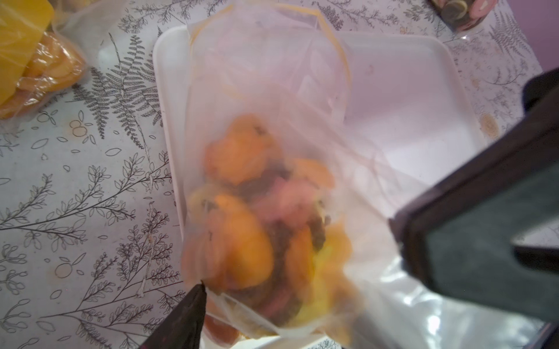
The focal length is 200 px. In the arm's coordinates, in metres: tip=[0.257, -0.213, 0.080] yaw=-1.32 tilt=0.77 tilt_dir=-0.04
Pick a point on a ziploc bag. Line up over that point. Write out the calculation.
Ziploc bag: pixel (51, 33)
Where the gripper would land: (250, 269)
Gap right in the picture ≈ -0.139 m
Gap up in the picture ≈ 0.143 m
Picture right, in the arm's axes = (cos(yaw), sin(yaw)) = (cos(-1.32), sin(-1.32)) = (0.248, -0.969)
Picture up, in the arm's axes = (-sin(yaw), cos(yaw)) = (0.969, 0.248)
Move = gap right × picture right + gap up × picture up = -0.139 × (0.248, -0.969) + 0.143 × (0.969, 0.248) = (0.104, 0.170) m
New position = tip + move = (0.257, -0.213) + (0.104, 0.170) = (0.361, -0.043) m
Length of the move = √(0.104² + 0.170²) = 0.199 m
Lined up before the move (within 0.02 m)? 0.199 ≥ 0.02, so no
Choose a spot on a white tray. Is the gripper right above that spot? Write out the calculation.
White tray: pixel (408, 108)
Where the gripper would land: (250, 269)
Gap right in the picture ≈ 0.194 m
Gap up in the picture ≈ 0.168 m
Picture right, in the arm's axes = (cos(yaw), sin(yaw)) = (cos(-1.32), sin(-1.32)) = (0.248, -0.969)
Picture up, in the arm's axes = (-sin(yaw), cos(yaw)) = (0.969, 0.248)
Move = gap right × picture right + gap up × picture up = 0.194 × (0.248, -0.969) + 0.168 × (0.969, 0.248) = (0.211, -0.146) m
New position = tip + move = (0.257, -0.213) + (0.211, -0.146) = (0.468, -0.359) m
Length of the move = √(0.211² + (-0.146)²) = 0.257 m
Lined up (within 0.02 m)? 0.257 ≥ 0.02, so no
